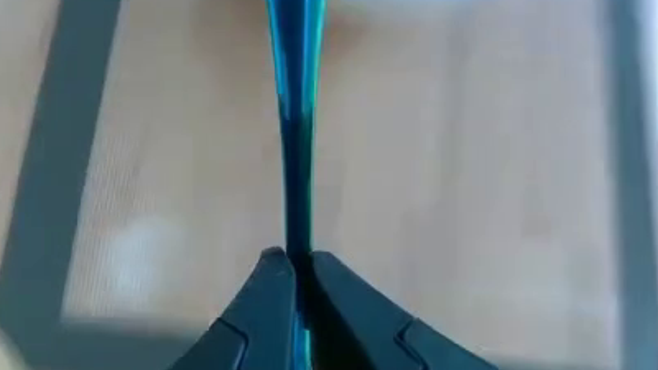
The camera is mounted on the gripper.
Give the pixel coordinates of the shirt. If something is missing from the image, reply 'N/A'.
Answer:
N/A
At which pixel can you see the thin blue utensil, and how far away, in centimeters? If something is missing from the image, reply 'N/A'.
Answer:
295,45, 8.7 centimeters
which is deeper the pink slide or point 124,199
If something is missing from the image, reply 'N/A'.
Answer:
N/A
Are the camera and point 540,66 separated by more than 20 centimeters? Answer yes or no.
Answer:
yes
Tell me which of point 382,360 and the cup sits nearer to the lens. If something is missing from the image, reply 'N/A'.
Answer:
N/A
